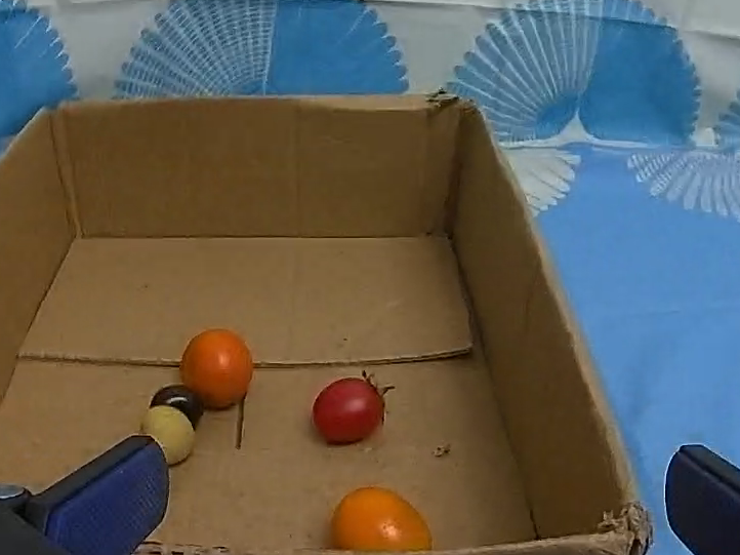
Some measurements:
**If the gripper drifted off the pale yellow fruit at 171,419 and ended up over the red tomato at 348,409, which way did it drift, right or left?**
right

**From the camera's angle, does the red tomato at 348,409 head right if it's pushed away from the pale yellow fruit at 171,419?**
yes

